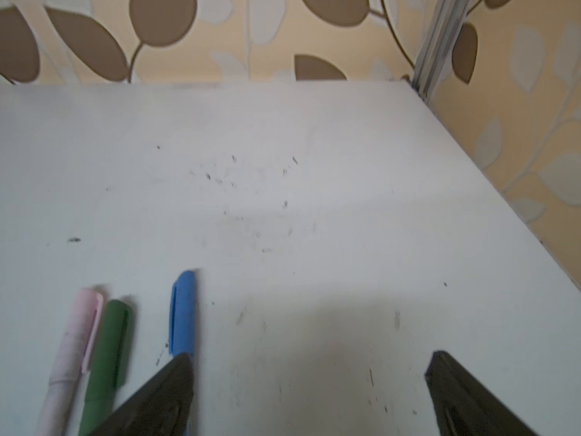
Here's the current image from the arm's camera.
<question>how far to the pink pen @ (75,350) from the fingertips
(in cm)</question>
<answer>17.1</answer>
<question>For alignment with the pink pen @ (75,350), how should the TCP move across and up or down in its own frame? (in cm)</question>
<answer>15.1 to the left / 5.9 down</answer>
